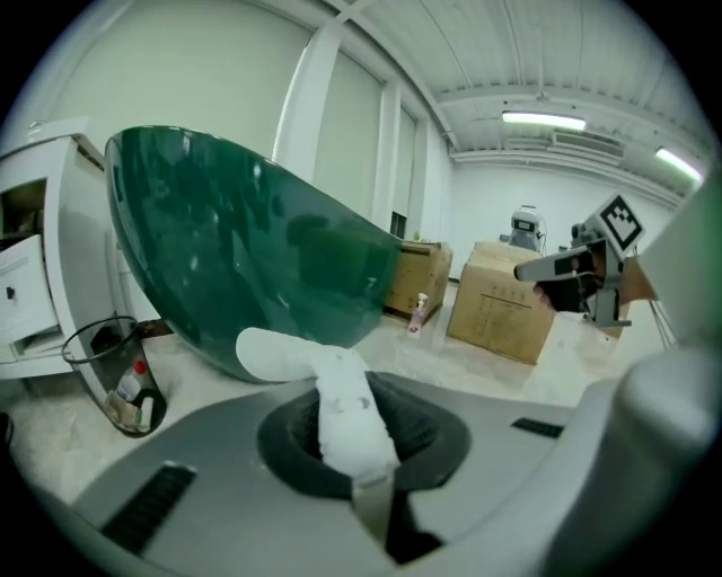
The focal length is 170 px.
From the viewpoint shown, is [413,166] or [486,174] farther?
[486,174]

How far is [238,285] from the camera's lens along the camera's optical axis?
290mm

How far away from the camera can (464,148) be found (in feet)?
8.535

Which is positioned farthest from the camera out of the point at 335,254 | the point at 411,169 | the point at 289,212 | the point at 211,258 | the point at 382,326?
the point at 411,169

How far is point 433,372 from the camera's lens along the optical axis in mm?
628

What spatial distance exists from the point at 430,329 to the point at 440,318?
261mm

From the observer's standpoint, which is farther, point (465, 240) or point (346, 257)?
point (465, 240)

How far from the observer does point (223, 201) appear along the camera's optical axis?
207mm

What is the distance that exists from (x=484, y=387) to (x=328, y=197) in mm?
848

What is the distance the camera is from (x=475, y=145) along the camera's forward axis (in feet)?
7.980

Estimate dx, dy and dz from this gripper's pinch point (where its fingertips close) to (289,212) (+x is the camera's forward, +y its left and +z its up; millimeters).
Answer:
(187, 145, 199)

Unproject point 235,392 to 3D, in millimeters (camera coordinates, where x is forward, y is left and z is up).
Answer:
(411, 393, -328)

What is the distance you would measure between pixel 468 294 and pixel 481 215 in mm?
2896

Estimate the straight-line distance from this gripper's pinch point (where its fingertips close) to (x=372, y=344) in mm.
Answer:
731

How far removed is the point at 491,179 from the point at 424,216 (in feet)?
6.357

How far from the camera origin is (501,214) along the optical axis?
2.475 meters

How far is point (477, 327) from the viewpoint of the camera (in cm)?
83.3

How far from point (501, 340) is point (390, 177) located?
1.620 meters

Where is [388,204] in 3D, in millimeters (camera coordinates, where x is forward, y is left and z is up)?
(1543, -268, 815)

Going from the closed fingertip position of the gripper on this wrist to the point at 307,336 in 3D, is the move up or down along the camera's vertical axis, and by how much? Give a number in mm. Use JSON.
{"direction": "down", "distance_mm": 89}

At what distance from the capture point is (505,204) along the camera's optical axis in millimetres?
2388

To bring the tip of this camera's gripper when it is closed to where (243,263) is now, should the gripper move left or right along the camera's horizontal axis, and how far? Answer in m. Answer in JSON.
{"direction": "left", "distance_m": 0.226}

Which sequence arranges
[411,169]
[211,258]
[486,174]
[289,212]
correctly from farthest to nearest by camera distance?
1. [486,174]
2. [411,169]
3. [289,212]
4. [211,258]

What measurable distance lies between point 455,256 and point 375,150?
8.395 ft

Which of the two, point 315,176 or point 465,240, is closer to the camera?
point 315,176

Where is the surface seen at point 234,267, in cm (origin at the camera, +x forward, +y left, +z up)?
(26.9, 23.2, 3.8)

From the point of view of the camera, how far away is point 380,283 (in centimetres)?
77.7
